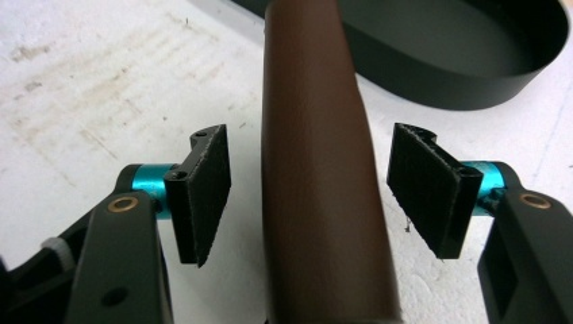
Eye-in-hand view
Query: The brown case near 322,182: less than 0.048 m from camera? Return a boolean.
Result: False
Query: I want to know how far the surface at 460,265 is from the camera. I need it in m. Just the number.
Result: 0.138
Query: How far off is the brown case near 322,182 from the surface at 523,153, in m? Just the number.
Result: 0.166
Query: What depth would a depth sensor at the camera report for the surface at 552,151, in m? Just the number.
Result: 0.173
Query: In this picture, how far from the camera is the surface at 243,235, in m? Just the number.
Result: 0.137
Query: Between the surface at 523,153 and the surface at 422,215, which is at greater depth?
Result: surface at 523,153
